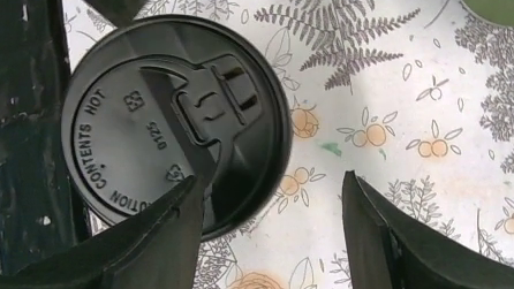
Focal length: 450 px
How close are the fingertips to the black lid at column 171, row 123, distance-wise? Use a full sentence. From the end effector fingertips to the black lid at column 171, row 123 it is 46 mm.
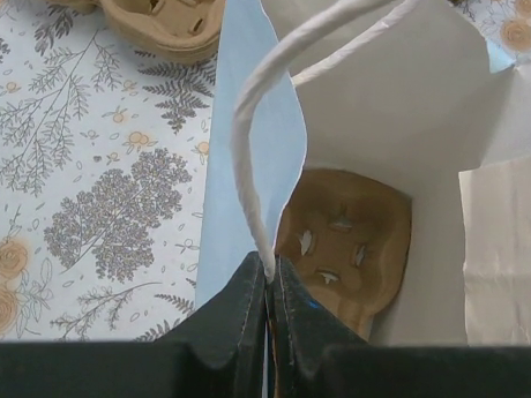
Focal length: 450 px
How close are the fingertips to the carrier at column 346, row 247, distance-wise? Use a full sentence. From the end effector fingertips to the carrier at column 346, row 247 it is 187 mm.
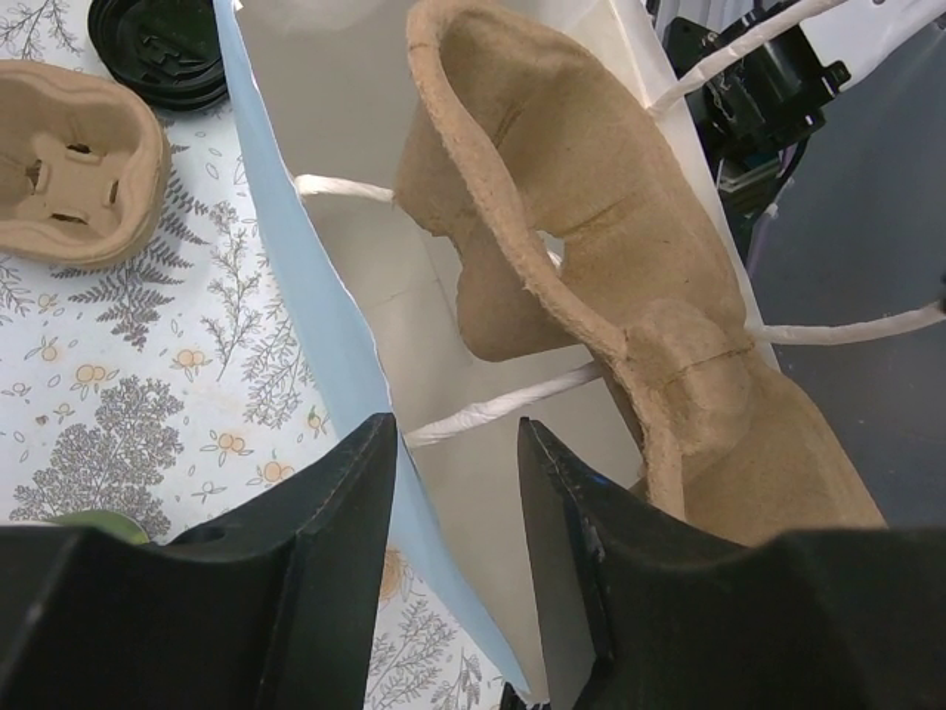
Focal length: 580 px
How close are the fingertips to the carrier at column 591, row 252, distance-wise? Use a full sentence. From the end effector fingertips to the carrier at column 591, row 252 it is 77 mm.
